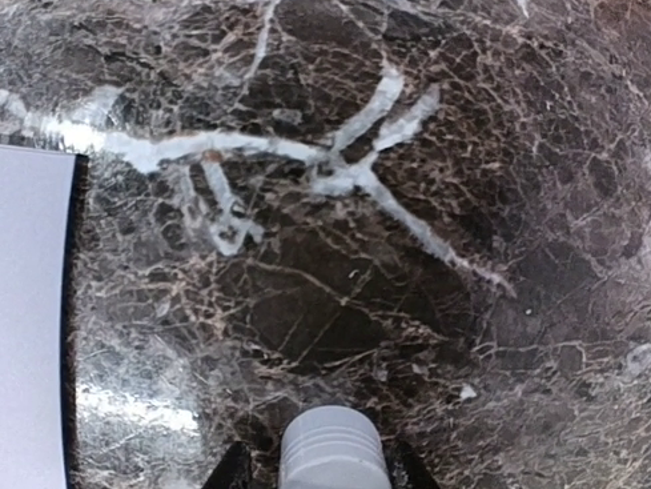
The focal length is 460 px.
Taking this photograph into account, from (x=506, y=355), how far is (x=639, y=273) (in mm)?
44

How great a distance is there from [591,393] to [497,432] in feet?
0.095

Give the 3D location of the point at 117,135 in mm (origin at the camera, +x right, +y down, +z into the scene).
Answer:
(-46, -24, 92)

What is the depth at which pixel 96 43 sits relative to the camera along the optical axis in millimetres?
89

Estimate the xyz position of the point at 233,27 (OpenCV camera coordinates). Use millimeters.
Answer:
(-20, -47, 90)

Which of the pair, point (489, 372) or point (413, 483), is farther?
point (489, 372)

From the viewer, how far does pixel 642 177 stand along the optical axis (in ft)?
0.321

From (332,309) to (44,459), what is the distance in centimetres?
9.0

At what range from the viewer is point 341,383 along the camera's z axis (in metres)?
0.101

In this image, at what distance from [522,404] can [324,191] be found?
0.073m

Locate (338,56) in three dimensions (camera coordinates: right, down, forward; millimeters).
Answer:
(3, -40, 92)

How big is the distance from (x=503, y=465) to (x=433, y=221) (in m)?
0.069

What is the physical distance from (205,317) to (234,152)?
0.036 meters

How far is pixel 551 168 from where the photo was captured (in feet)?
0.317

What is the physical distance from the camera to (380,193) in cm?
9.6

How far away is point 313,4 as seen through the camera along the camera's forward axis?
90mm

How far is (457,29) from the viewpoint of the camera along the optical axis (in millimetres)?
92

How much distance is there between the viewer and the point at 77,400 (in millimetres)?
99

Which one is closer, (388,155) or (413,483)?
(413,483)

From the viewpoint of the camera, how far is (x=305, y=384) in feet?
0.330
